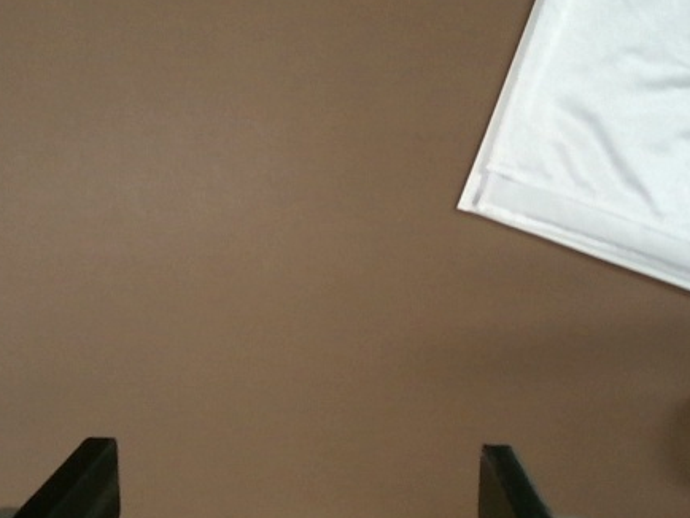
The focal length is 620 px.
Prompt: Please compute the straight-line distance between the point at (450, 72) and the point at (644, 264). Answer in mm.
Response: 251

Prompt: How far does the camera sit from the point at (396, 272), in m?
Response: 0.580

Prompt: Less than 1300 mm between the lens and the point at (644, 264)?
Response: yes

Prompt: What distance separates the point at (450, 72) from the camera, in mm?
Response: 565

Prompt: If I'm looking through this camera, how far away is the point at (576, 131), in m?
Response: 0.561

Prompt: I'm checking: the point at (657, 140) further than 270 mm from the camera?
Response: yes

